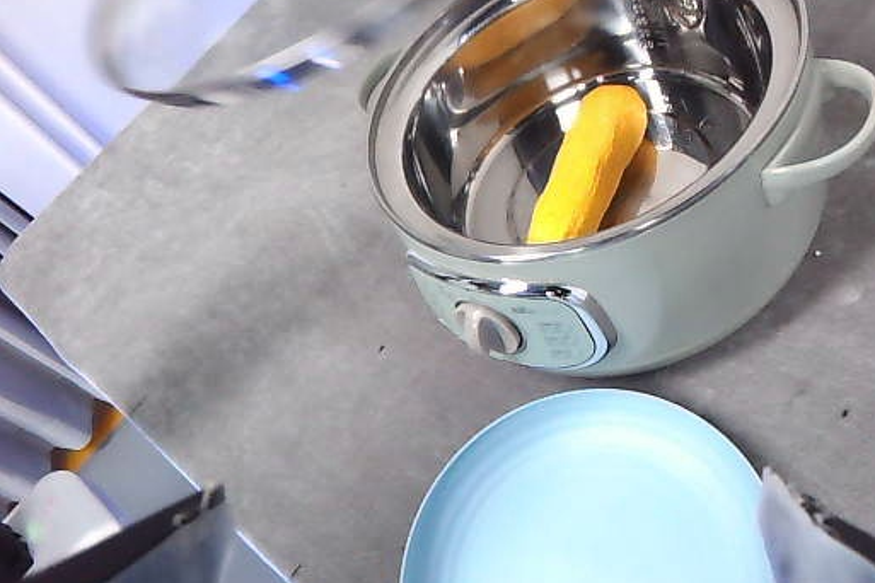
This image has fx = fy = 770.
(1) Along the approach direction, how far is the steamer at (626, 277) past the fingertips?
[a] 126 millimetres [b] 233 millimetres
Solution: [b]
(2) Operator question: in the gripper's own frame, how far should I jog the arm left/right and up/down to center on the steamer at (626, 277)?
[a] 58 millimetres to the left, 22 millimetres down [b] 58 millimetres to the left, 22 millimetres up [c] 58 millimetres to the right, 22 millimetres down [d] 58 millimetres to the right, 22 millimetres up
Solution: [c]
